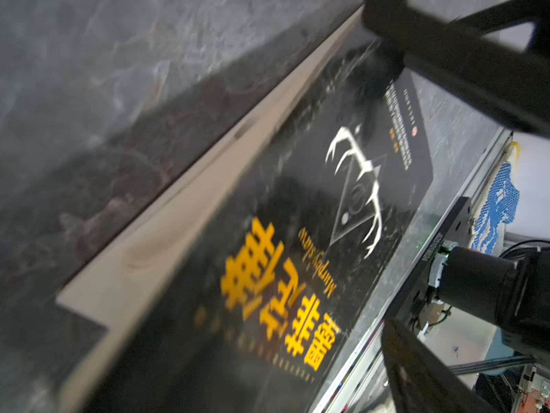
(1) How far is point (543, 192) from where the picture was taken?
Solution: Approximately 406 millimetres.
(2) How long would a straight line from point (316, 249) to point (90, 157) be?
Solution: Approximately 104 millimetres.
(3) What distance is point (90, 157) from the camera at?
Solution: Approximately 78 millimetres.
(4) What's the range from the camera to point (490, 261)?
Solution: Approximately 225 millimetres.
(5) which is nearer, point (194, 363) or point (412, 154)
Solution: Point (194, 363).
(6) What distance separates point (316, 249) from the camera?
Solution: Approximately 127 millimetres.
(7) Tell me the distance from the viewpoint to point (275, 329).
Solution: Approximately 126 millimetres.
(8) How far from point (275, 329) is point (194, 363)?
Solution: Approximately 43 millimetres.
